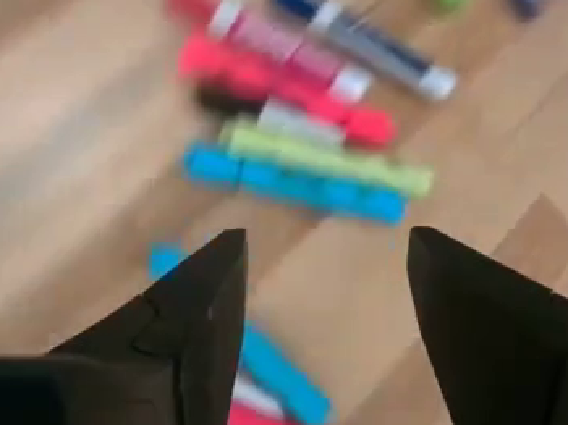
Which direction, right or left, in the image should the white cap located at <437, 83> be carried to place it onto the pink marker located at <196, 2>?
Left.
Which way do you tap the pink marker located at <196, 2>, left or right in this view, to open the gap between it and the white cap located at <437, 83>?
Left.
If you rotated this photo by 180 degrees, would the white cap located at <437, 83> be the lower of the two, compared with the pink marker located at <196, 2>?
No.
